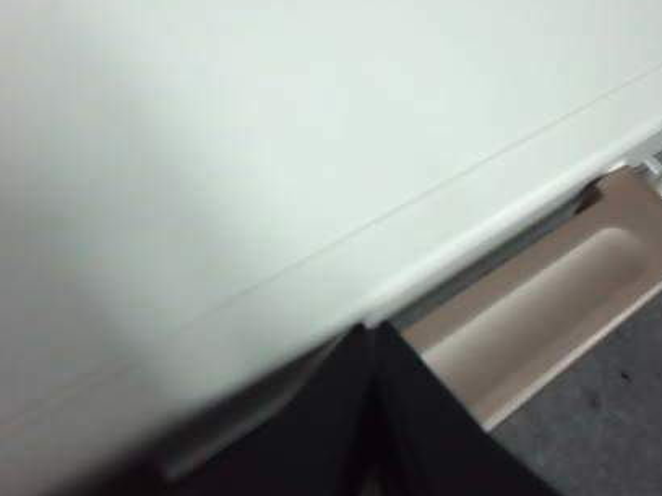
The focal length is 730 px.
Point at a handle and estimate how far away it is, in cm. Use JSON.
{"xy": [557, 302], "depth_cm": 14.9}
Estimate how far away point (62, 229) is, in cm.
11.8
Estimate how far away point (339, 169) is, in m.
0.133
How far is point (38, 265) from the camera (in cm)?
11.4
